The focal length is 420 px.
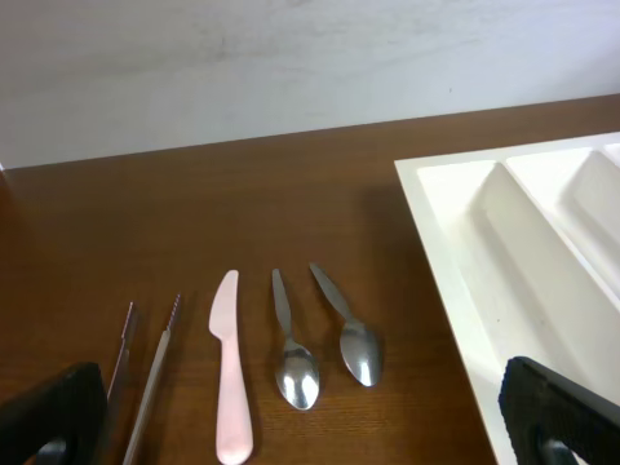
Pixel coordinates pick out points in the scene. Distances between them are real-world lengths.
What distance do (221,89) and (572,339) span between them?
0.506 m

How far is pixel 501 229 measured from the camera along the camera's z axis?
1.190 feet

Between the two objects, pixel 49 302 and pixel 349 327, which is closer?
pixel 349 327

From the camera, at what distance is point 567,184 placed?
385 mm

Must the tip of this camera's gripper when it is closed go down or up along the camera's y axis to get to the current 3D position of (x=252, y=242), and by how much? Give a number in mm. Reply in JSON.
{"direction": "up", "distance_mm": 25}

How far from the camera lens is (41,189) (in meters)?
0.581

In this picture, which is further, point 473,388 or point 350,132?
point 350,132

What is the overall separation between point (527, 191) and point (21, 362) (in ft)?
1.390

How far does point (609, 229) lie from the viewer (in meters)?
0.349

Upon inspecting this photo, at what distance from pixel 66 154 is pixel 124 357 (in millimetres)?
461

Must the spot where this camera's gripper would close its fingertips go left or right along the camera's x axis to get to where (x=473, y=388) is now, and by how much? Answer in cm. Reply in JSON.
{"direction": "right", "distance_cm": 8.3}

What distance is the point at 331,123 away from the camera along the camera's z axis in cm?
61.0

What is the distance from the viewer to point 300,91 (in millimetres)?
583

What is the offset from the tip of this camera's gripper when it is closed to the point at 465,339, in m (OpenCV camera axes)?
(0.089, 0.025, 0.138)

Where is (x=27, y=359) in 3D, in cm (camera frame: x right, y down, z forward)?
(-22.4, 10.1, 32.7)

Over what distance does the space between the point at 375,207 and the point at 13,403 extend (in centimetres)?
38.3

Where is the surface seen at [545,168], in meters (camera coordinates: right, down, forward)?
(0.213, -0.058, 0.379)

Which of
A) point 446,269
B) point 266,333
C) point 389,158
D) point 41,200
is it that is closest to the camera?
point 446,269

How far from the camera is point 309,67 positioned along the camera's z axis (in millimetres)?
564

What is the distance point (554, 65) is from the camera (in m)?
0.553

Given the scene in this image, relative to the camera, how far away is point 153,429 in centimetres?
26.4

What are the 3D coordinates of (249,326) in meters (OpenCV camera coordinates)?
(-0.047, 0.072, 0.324)

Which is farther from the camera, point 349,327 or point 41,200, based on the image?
point 41,200

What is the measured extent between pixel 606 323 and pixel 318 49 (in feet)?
1.495

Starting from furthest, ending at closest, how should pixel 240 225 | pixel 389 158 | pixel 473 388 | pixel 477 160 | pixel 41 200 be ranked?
pixel 41 200
pixel 389 158
pixel 240 225
pixel 477 160
pixel 473 388

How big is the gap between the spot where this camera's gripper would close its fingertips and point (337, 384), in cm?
19.1

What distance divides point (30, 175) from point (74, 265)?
0.985ft
